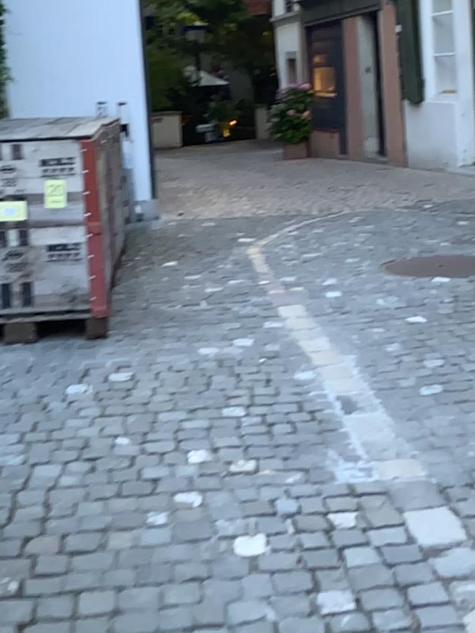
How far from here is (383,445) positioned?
3649mm

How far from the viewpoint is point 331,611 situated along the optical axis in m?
2.62

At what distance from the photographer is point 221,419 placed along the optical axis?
13.0ft

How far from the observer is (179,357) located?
4768mm

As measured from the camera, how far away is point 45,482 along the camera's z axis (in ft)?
11.4

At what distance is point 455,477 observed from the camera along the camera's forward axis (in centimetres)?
335

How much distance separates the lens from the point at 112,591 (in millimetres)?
2790

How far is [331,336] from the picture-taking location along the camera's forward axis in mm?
5016
